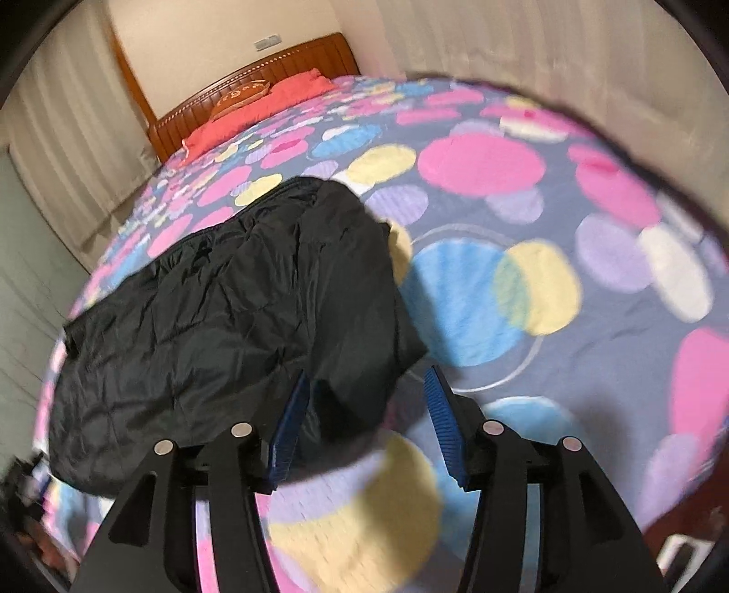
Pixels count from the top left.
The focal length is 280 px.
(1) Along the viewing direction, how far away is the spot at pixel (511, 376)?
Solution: 16 cm.
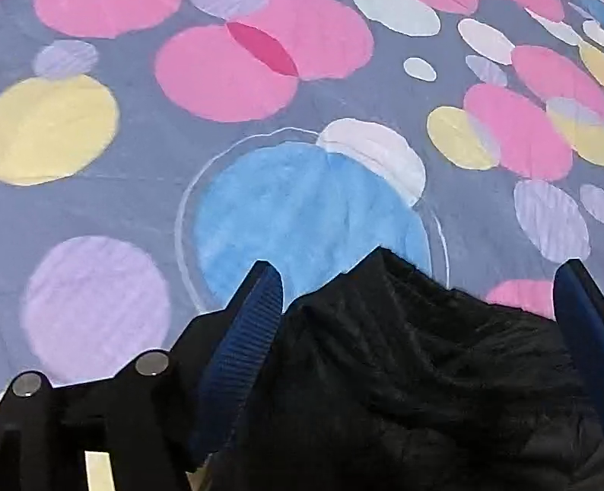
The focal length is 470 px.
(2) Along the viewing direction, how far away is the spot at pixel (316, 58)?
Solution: 37 cm.
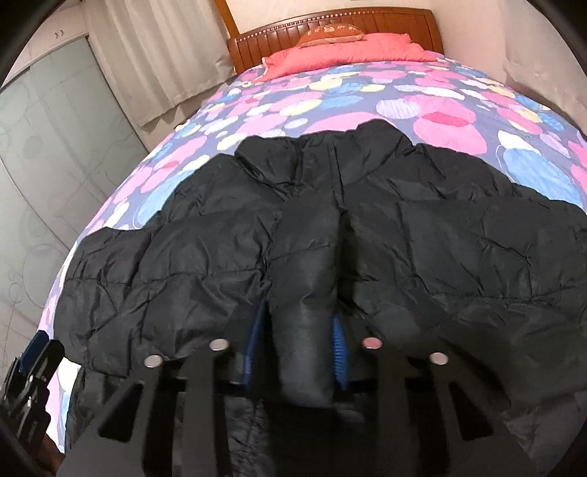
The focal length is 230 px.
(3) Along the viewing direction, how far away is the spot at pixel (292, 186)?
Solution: 21 cm.
